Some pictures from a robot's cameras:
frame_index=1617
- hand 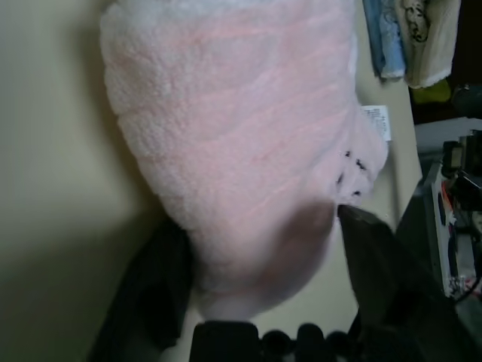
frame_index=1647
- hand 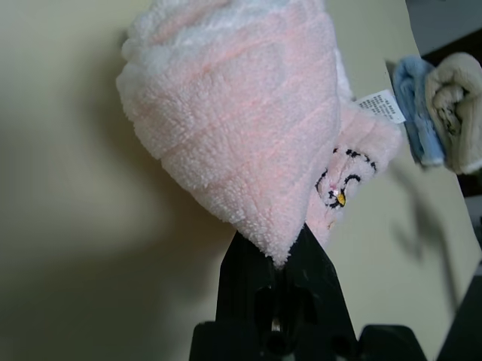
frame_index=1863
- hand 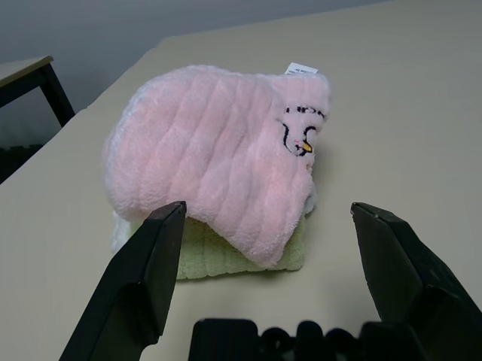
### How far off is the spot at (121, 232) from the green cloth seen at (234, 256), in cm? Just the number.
7.8

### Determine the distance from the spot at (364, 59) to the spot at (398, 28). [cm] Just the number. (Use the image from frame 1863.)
21.8

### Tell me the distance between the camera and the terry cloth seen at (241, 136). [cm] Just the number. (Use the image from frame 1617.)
9.6

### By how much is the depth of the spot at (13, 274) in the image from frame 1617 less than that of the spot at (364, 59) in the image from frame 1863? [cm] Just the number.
41.3

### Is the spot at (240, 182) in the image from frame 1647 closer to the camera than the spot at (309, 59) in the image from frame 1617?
yep

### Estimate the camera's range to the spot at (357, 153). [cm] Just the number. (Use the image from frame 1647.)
12.8

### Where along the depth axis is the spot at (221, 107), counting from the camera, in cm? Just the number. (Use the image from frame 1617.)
9.0

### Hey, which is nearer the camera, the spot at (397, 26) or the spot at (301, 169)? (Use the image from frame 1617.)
spot at (301, 169)

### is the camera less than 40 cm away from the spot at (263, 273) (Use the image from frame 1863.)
yep

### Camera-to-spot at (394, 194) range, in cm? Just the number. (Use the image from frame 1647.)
33.7

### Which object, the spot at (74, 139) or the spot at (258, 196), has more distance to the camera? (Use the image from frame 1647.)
spot at (74, 139)

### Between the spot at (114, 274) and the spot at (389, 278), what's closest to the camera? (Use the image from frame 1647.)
spot at (114, 274)

